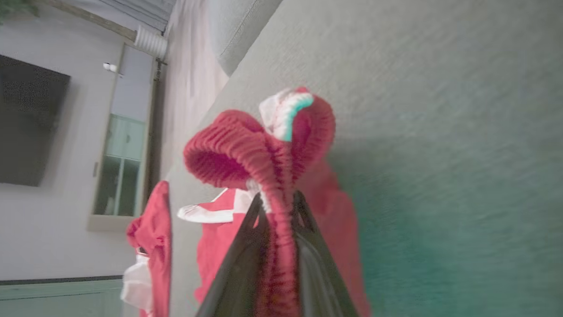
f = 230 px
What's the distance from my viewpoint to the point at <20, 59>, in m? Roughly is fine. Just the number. 2.1
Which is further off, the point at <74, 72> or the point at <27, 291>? point at <74, 72>
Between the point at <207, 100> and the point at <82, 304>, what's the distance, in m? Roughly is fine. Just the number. 2.6
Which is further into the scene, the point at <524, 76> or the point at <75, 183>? point at <75, 183>
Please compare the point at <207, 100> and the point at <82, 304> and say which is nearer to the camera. point at <207, 100>
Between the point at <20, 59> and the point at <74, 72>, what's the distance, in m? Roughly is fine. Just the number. 0.4
